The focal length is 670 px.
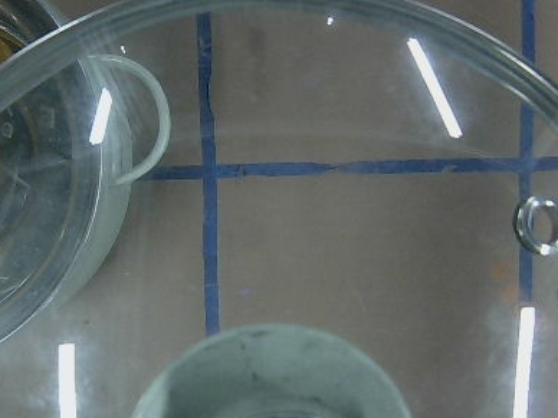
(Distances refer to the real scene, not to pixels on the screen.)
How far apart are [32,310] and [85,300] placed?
0.12 meters

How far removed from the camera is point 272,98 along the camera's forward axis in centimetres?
48.8

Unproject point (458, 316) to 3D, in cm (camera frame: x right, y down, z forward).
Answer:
(13.4, 8.1, 51.2)

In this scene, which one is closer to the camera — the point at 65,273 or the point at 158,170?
the point at 65,273

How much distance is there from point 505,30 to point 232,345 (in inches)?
16.69

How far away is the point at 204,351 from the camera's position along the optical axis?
15.3cm

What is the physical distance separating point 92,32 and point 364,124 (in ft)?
1.10

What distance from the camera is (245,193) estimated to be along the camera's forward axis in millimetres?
489

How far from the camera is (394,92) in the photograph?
0.49 meters

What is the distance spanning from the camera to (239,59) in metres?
0.48

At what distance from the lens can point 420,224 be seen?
19.88 inches

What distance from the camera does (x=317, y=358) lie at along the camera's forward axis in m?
0.15

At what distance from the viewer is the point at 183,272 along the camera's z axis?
487 mm

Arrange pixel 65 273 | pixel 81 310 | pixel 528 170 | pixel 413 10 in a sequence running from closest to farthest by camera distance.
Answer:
pixel 413 10, pixel 65 273, pixel 81 310, pixel 528 170

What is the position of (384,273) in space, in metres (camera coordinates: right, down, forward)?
(0.078, 0.048, 0.504)

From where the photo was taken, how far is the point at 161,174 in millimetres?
482

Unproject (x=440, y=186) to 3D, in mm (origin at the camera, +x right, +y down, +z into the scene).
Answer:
(119, -17, 505)

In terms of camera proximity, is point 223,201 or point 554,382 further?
point 554,382

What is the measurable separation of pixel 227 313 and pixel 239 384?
1.134 feet

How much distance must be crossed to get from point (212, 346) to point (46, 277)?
0.23 meters

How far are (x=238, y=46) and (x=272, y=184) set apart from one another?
102 millimetres

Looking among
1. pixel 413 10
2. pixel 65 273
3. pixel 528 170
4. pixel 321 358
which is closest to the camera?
pixel 321 358

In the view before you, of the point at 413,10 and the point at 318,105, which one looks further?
the point at 318,105
